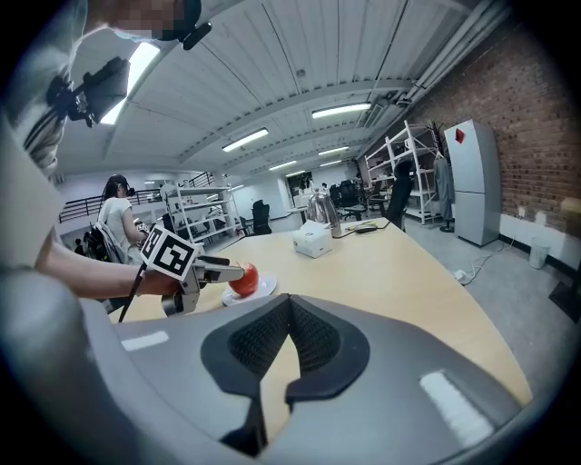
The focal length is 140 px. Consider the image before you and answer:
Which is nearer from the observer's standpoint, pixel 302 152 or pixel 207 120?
pixel 207 120

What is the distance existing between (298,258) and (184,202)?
3.455 m

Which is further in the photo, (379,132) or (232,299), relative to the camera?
(379,132)

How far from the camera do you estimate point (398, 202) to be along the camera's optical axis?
103.6 cm

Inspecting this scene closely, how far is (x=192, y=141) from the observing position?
7.963 feet

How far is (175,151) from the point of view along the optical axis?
248.5 centimetres

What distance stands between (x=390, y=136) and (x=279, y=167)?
4015mm

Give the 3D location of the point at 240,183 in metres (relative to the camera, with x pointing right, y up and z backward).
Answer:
(-2.120, 1.847, -5.348)

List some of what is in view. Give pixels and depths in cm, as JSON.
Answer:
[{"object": "apple", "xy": [243, 281], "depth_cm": 30.5}, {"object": "plate", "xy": [264, 290], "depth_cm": 32.6}, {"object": "tissue box", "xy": [315, 241], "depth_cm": 44.4}]

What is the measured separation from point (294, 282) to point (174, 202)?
3.924 m

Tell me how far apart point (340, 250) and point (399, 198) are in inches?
40.03

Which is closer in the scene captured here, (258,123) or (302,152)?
(258,123)

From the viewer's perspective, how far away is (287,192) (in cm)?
556.8

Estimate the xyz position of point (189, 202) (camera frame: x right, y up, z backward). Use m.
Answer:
(-2.466, 0.594, -2.850)

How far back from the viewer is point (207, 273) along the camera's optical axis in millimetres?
240

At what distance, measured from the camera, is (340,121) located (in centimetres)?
323.2

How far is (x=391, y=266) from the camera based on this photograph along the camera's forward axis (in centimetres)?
29.1

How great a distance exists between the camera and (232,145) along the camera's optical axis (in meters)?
2.749
